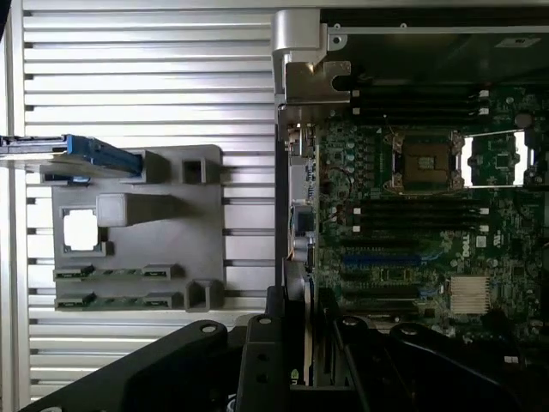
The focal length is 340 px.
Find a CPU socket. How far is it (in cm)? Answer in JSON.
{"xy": [425, 166], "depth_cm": 39.9}
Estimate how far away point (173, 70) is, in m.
0.430
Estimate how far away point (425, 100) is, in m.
0.398
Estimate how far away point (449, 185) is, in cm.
39.8
